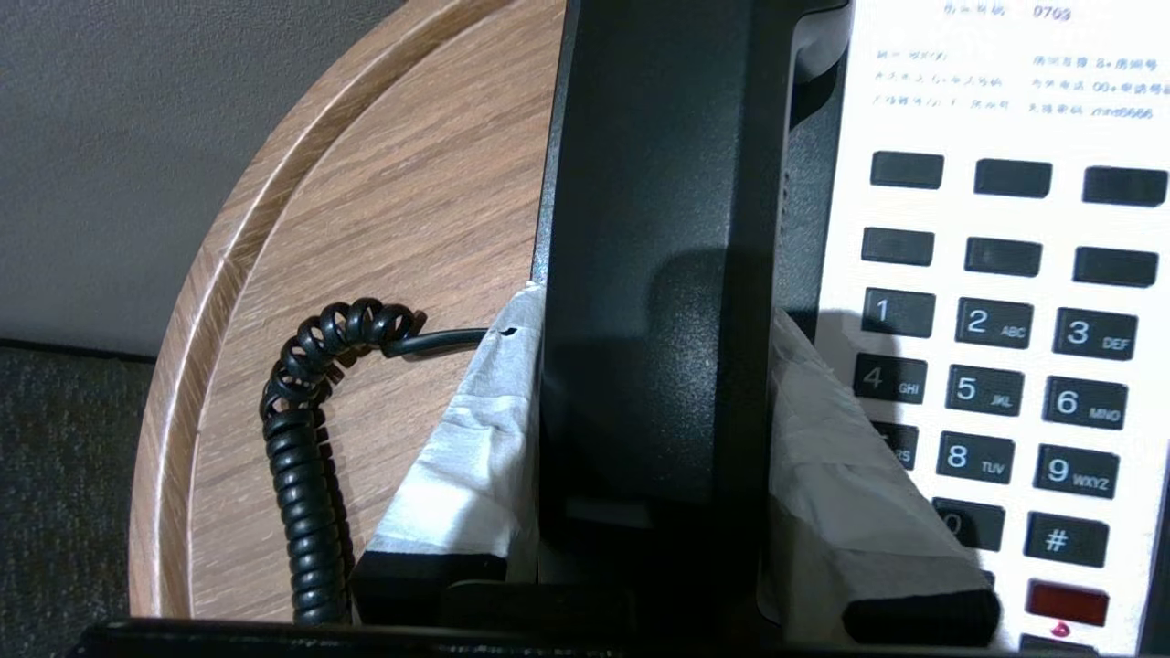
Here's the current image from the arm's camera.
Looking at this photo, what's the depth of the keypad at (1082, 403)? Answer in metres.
It's about 0.132 m away.

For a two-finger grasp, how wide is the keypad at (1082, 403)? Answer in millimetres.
Best guess: 10 mm.

